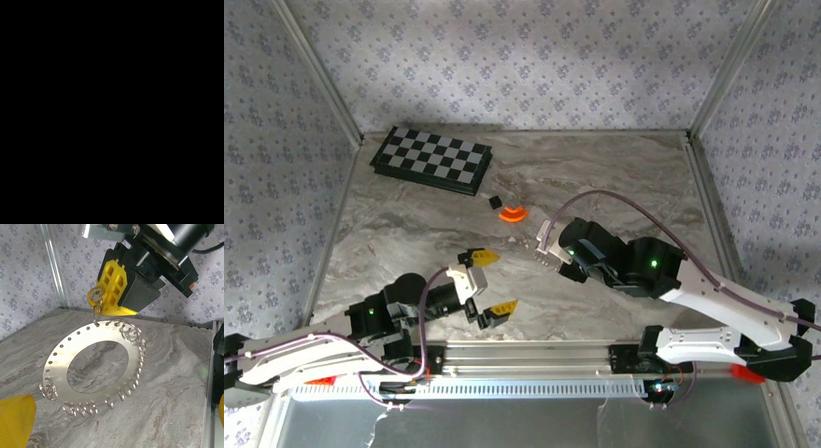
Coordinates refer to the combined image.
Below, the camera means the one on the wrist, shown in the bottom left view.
What depth would a depth sensor at the camera report for the keys located at <95, 298>?
=> 19.2 centimeters
What depth would a depth sensor at the camera report for point <36, 283>?
=> 84.4 centimeters
What depth would a depth sensor at the camera report for point <202, 371>?
=> 46.3 centimeters
What depth would a depth sensor at the camera report for point <38, 342>?
=> 67.7 centimeters
What depth would a depth sensor at the camera report for point <195, 351>?
=> 53.4 centimeters
What depth would a depth sensor at the camera report for point <213, 352>?
=> 52.3 centimeters
Estimate the distance between the camera and point <200, 243>.
=> 56.3 centimeters
